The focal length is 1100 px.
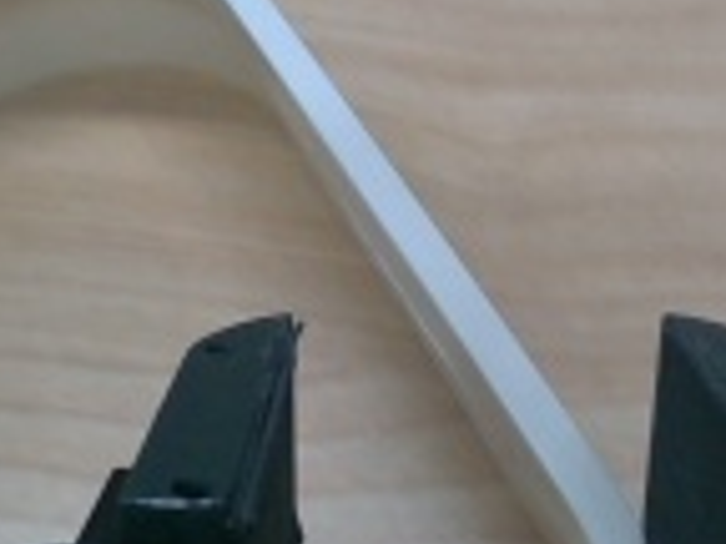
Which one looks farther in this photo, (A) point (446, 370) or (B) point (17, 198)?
(B) point (17, 198)

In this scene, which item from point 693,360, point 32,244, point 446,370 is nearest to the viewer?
point 693,360

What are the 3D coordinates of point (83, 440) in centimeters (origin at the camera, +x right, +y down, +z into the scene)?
(-4.2, 2.5, 16.3)

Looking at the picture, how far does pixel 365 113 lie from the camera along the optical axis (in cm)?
19.9

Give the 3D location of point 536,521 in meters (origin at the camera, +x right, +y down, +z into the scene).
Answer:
(0.024, 0.034, 0.147)

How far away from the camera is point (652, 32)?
8.06 inches

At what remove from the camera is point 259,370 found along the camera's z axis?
0.092 meters

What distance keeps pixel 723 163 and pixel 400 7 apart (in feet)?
0.228

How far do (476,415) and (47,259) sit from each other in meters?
0.079

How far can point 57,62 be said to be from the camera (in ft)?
0.684

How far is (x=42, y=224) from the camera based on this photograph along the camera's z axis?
0.623 ft

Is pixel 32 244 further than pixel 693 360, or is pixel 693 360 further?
pixel 32 244

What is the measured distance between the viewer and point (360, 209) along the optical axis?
6.25 inches

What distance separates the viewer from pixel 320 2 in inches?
8.59

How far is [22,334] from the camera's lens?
176mm

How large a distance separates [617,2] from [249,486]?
16.1 cm

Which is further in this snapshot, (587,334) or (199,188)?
(199,188)

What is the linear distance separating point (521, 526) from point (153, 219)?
3.24 inches

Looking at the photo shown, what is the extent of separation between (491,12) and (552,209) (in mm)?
50

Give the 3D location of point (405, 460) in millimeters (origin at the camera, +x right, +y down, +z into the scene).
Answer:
(6, 27, 157)

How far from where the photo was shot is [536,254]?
0.177m

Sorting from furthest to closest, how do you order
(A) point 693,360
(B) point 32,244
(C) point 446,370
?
(B) point 32,244, (C) point 446,370, (A) point 693,360
